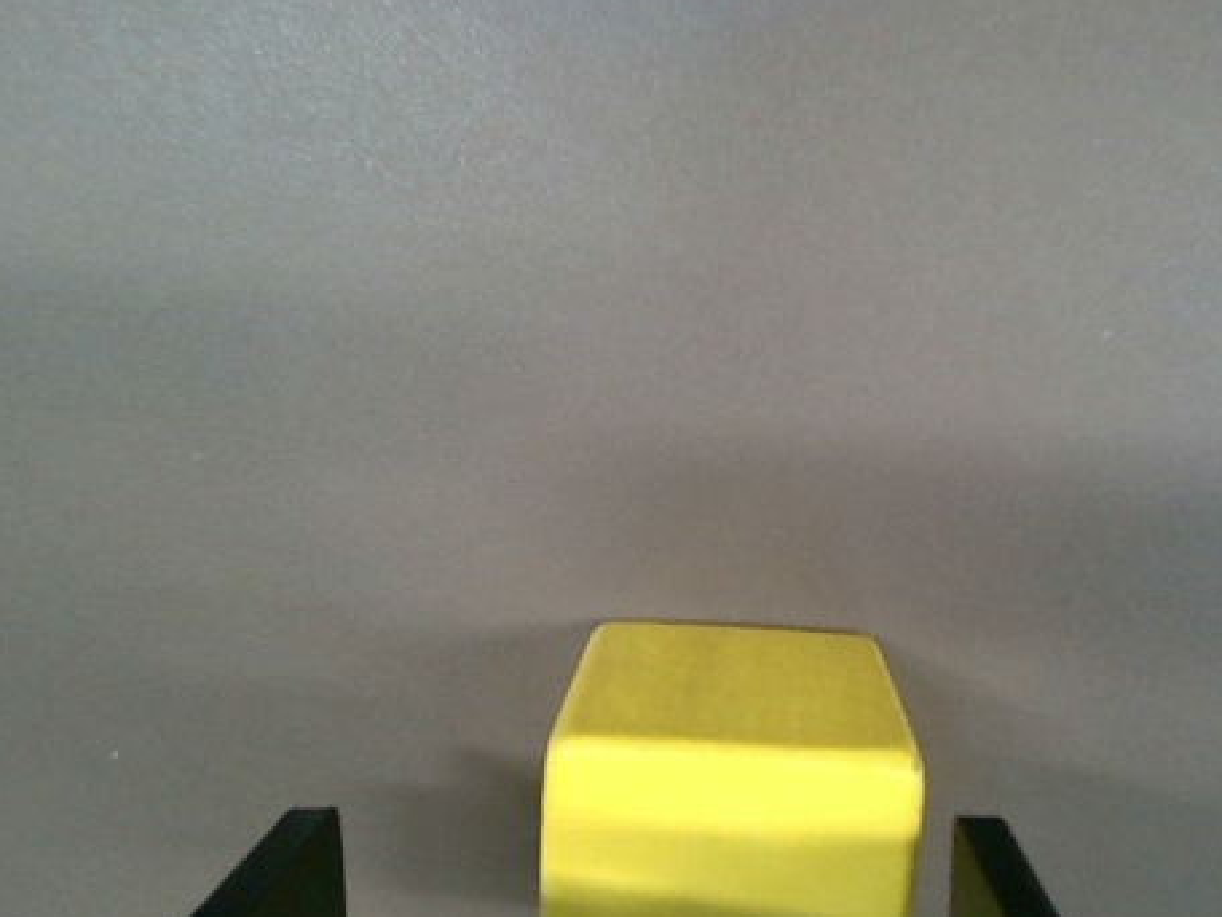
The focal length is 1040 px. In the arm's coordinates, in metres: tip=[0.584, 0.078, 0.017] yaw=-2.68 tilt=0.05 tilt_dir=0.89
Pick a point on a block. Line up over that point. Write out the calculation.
Block: pixel (724, 894)
Going straight down, the gripper lands at: (656, 843)
Offset right in the image ≈ 0.012 m
Offset up in the image ≈ 0.008 m, after correcting for the viewing angle (in raw pixels, the point is below the landing spot)
Image right, in the arm's axes = (cos(yaw), sin(yaw)) = (cos(-2.68), sin(-2.68)) = (-0.895, -0.445)
Image up, in the arm's axes = (-sin(yaw), cos(yaw)) = (0.445, -0.895)
Move = offset right × image right + offset up × image up = 0.012 × (-0.895, -0.445) + 0.008 × (0.445, -0.895) = (-0.007, -0.013) m
Target = tip + move = (0.584, 0.078) + (-0.007, -0.013) = (0.577, 0.065) m
Length of the move = √((-0.007)² + (-0.013)²) = 0.015 m
Lined up before the move (within 0.02 m)? 0.015 < 0.02, so yes
